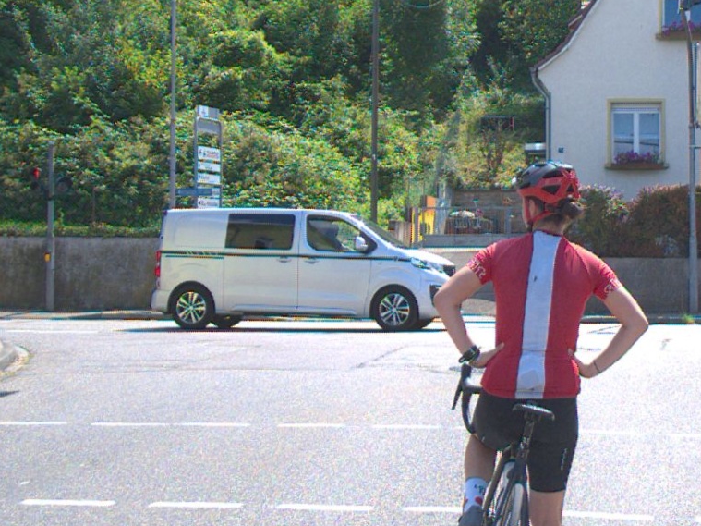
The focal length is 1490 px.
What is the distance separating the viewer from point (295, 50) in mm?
53378

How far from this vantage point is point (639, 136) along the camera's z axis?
35.4 meters

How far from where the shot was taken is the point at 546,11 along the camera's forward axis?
59.9 meters

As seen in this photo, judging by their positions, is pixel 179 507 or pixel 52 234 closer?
pixel 179 507

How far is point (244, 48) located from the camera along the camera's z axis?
46.1 m

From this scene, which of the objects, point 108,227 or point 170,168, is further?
point 170,168

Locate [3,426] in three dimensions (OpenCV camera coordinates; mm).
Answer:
(-2673, 1207, 11992)

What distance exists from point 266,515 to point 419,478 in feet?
4.20

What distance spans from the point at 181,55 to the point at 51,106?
4198 millimetres

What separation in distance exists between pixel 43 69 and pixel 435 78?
69.1 feet

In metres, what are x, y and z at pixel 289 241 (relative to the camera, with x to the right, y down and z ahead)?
(-0.94, -0.33, 23.84)

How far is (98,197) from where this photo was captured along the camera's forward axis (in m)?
34.3

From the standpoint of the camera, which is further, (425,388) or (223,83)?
(223,83)

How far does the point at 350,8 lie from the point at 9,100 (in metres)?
23.5

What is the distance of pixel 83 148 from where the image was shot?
34.9 meters

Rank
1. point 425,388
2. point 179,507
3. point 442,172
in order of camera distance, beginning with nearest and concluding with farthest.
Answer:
1. point 179,507
2. point 425,388
3. point 442,172

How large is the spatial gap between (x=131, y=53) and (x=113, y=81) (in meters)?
0.89

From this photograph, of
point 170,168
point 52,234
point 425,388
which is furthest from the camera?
point 170,168

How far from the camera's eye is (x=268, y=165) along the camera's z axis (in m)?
36.1

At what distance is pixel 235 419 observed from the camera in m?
12.0

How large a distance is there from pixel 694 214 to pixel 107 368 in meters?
15.7

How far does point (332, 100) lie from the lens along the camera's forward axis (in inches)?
1988

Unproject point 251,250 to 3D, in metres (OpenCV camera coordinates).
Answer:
(-1.55, -0.18, 23.92)
